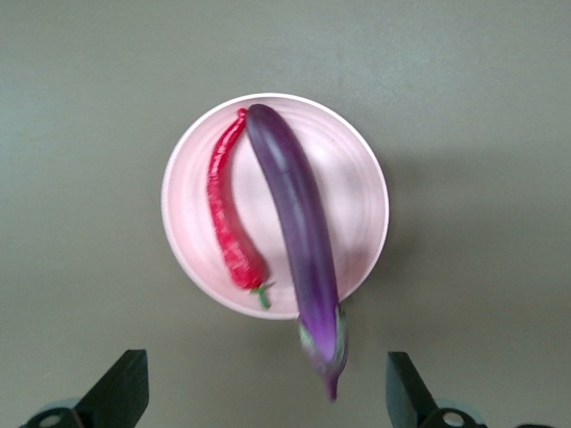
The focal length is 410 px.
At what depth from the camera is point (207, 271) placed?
14.88 inches

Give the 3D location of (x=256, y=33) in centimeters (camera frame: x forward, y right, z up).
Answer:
(33.8, -2.4, 15.2)

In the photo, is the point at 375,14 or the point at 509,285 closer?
the point at 375,14

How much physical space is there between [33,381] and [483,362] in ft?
1.59

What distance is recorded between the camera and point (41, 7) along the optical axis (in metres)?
0.37

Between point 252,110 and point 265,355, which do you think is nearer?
point 252,110

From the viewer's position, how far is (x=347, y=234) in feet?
1.17

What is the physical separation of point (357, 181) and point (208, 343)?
0.22 metres

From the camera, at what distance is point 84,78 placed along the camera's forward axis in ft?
1.23

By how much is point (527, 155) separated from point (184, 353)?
37.3cm

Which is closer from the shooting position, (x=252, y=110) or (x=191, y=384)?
(x=252, y=110)

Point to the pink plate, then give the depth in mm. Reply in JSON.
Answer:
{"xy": [357, 189], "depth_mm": 343}

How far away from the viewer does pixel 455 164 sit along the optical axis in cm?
33.4

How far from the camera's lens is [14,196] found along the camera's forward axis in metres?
0.41

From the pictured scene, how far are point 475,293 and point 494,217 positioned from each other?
71mm

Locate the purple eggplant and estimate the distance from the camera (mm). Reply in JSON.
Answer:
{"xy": [295, 212], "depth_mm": 315}

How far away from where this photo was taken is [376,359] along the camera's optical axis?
388mm

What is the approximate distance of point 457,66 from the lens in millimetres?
317

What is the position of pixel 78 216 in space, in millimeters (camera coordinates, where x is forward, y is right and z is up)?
(408, -207, -2)
